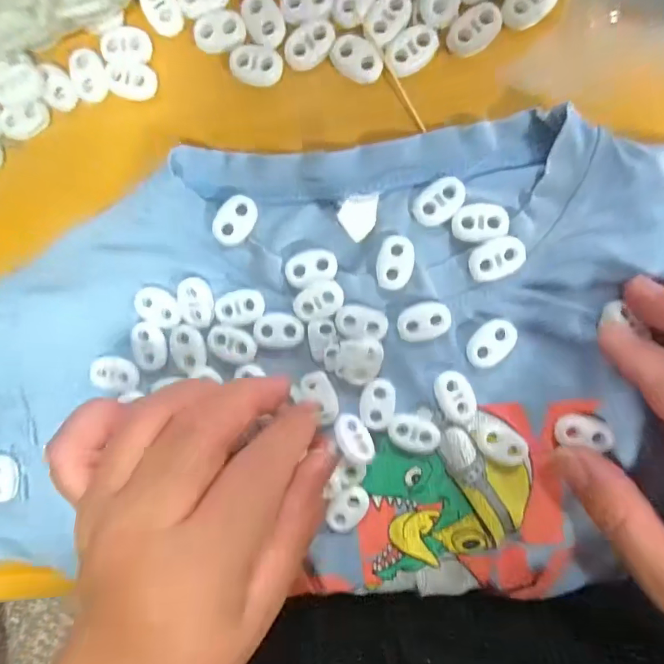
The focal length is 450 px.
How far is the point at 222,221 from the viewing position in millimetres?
190

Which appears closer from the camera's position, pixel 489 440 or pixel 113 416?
pixel 113 416

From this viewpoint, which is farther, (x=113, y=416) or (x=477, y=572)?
(x=477, y=572)

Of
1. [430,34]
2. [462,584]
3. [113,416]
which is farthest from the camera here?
[462,584]

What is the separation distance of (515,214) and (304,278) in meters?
0.090

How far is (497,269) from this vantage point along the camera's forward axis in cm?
18.1

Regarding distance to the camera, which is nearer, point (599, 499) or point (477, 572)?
point (599, 499)

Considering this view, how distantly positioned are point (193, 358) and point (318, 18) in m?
0.151

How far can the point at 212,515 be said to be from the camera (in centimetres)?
14.4

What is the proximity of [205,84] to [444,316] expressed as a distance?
14.2cm

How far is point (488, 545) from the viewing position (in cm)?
19.1

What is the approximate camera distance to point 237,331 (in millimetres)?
195

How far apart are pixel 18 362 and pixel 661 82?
0.294m

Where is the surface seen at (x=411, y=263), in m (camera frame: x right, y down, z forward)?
(0.033, -0.028, 0.187)

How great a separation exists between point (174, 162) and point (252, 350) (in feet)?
0.278

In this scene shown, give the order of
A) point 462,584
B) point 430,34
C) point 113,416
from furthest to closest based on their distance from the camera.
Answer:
1. point 462,584
2. point 430,34
3. point 113,416

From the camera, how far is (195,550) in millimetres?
138

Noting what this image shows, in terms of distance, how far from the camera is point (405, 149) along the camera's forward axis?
0.186 metres

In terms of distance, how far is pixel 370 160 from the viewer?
18.8 centimetres

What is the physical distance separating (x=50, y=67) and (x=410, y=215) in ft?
0.552

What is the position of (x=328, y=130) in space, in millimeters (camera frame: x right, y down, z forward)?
(-1, -87, 192)

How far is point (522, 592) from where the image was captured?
0.659 feet

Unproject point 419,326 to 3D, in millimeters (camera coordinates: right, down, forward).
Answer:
(37, -2, 186)
